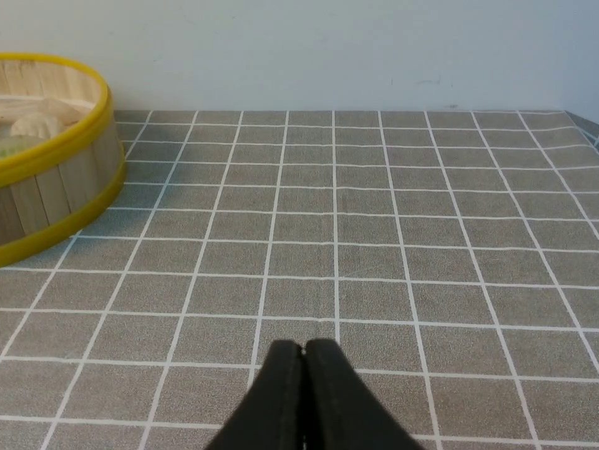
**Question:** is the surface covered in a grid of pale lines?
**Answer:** yes, pale lines cross it in a grid.

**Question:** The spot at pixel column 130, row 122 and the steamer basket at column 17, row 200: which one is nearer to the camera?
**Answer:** That's the steamer basket at column 17, row 200.

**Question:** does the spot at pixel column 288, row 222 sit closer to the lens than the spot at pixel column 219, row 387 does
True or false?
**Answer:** false

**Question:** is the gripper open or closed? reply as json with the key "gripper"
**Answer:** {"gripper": "closed"}

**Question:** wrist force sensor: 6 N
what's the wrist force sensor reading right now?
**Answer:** 6 N

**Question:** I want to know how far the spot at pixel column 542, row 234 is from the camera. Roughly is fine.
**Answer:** 0.38 m.

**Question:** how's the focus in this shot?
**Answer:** mostly sharp, gripper a bit blurry

